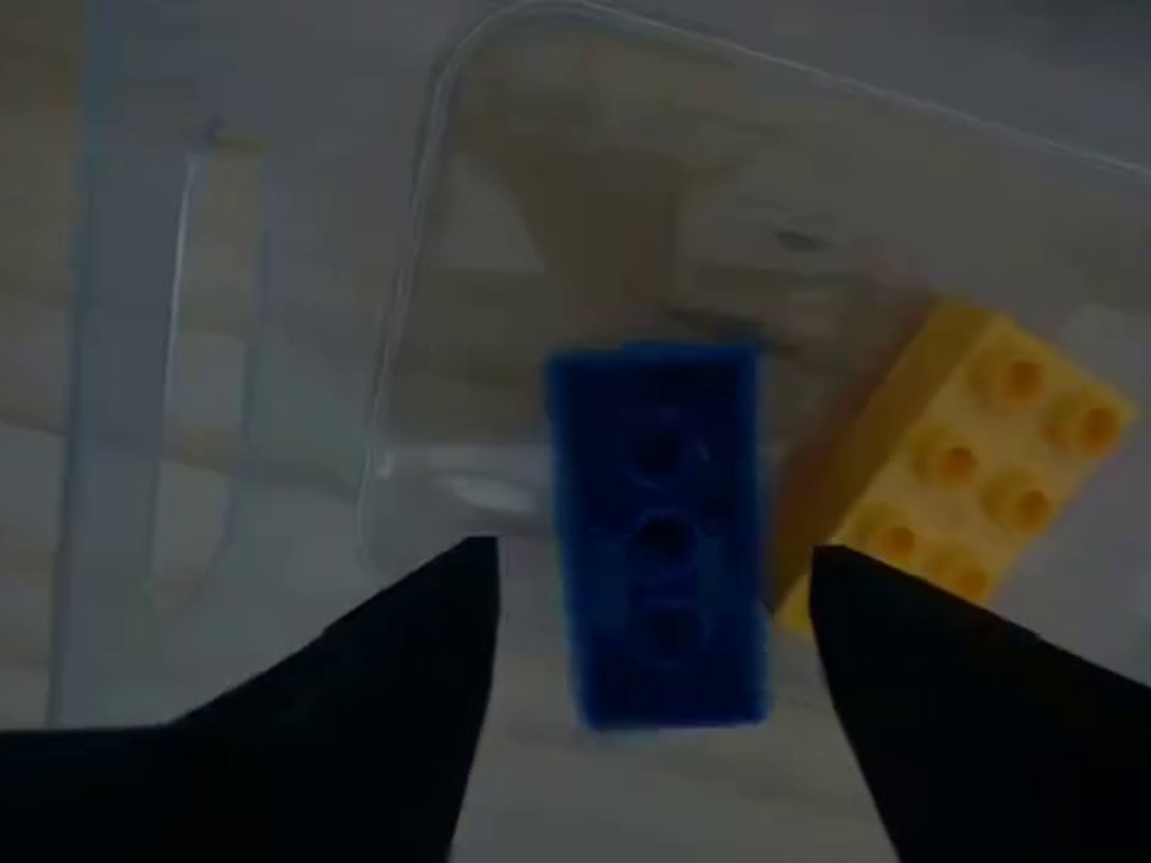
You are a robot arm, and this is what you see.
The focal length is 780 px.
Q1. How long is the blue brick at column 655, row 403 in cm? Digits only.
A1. 6.8

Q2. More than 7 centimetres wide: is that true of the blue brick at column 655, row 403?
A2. No

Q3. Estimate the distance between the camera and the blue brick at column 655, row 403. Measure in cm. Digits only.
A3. 12.6

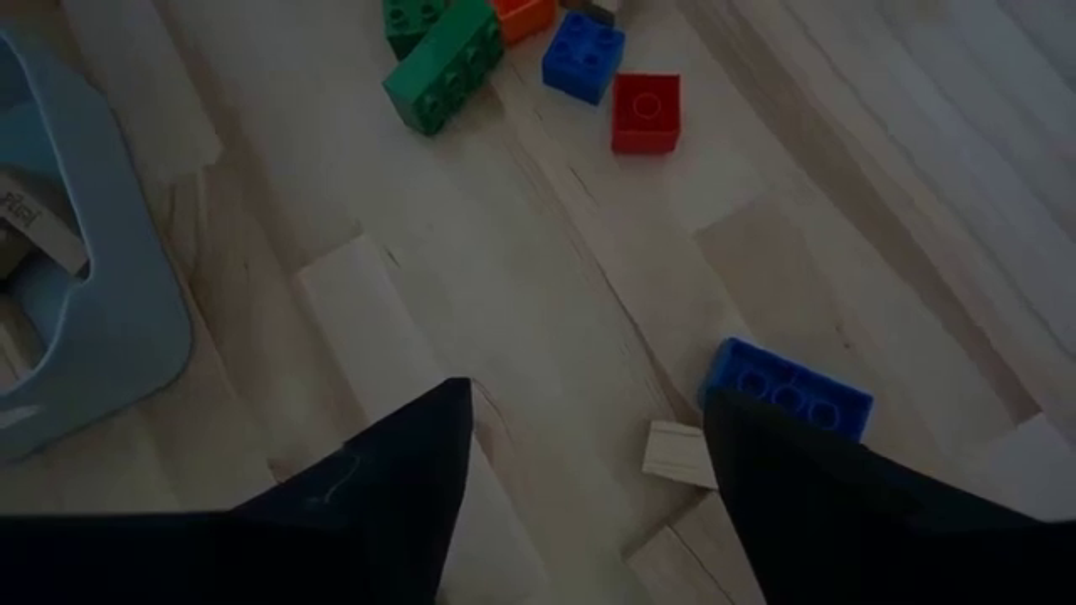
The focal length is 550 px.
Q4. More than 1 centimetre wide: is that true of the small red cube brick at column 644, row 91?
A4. Yes

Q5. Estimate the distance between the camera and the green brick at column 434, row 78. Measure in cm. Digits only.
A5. 25.6

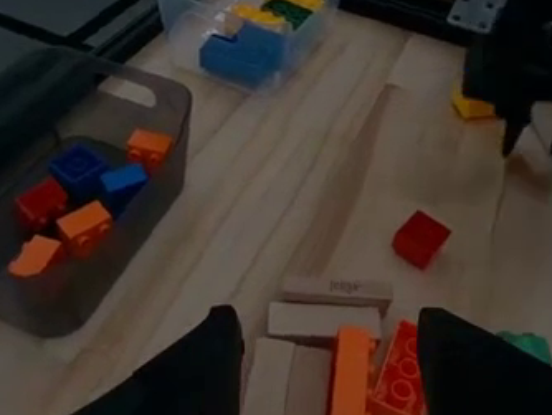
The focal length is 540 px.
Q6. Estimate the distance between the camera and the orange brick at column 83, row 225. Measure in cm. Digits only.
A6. 36.3

